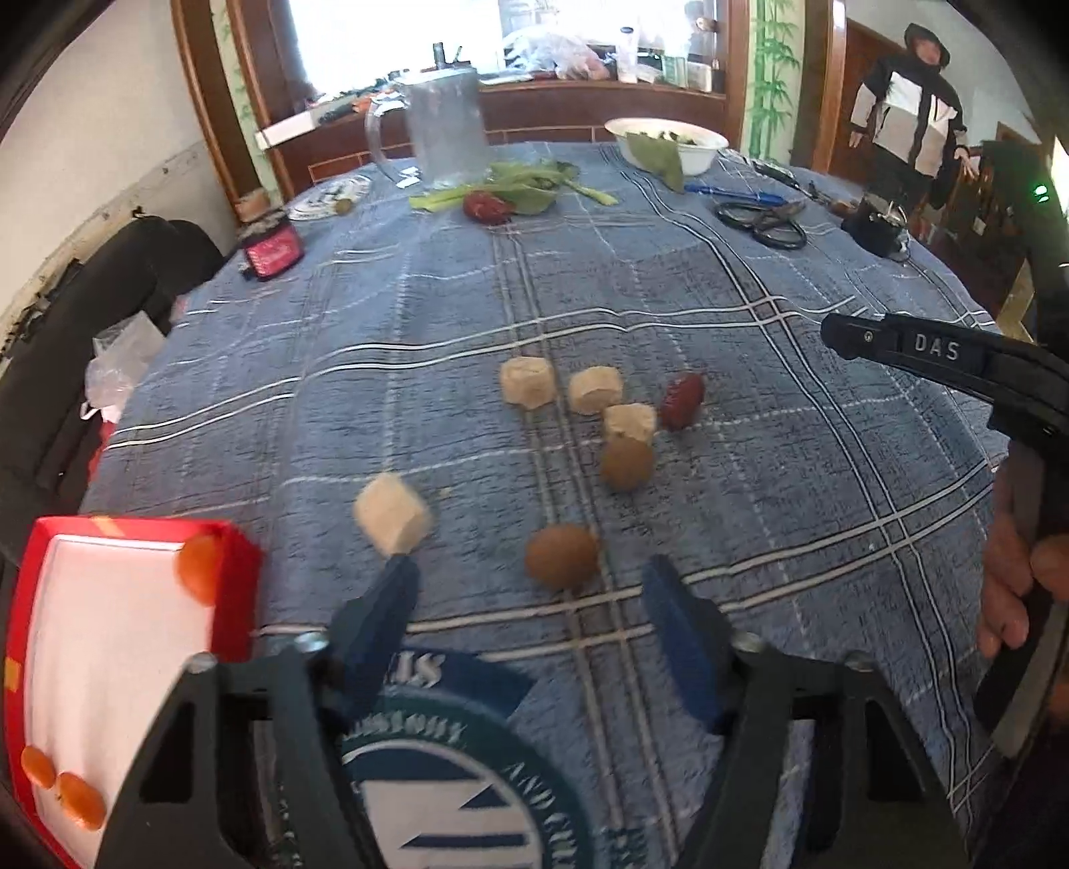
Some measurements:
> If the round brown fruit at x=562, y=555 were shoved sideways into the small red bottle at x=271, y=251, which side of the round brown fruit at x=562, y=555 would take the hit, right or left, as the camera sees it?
left
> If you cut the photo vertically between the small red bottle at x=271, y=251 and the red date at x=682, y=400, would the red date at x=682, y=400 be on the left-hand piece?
no
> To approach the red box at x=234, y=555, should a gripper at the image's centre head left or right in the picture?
left
